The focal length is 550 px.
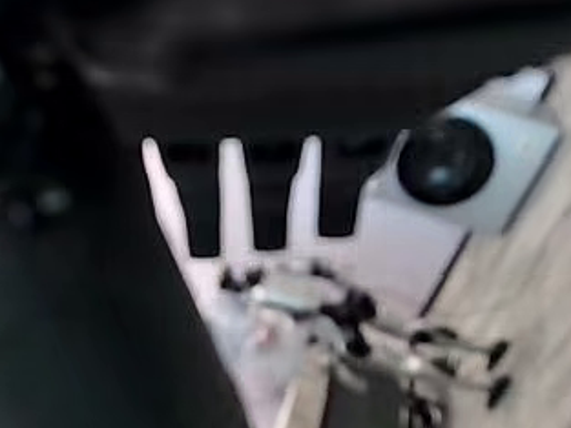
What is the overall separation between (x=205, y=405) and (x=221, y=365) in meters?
0.01

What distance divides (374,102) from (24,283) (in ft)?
0.16

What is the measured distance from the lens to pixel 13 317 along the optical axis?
6.3 centimetres

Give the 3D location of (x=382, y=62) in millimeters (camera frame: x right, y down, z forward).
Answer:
(11, -17, 65)

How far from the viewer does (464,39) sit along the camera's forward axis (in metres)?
0.06

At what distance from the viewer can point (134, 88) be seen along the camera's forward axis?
65 millimetres

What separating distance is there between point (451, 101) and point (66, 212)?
1.97 inches

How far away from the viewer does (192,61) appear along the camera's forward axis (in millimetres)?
63

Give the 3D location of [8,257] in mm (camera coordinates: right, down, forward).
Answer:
(-32, 5, 62)

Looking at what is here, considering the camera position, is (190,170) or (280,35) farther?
(190,170)

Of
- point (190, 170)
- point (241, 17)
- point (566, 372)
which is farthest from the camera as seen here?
point (566, 372)

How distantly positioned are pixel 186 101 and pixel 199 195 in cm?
4.7

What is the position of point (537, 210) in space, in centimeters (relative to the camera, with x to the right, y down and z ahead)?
(92.7, -0.7, 206.4)

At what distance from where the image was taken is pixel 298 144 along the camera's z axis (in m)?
0.11

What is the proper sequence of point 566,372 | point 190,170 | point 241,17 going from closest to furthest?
point 241,17 < point 190,170 < point 566,372

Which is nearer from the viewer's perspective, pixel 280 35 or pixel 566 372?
pixel 280 35

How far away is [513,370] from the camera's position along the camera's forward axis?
180.0 cm

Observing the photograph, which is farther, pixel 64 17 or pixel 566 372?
pixel 566 372

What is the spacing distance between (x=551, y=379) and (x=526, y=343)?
23.0 cm

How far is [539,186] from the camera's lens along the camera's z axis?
211.5 cm

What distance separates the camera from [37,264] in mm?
63

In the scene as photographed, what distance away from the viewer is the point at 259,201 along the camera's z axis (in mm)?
135
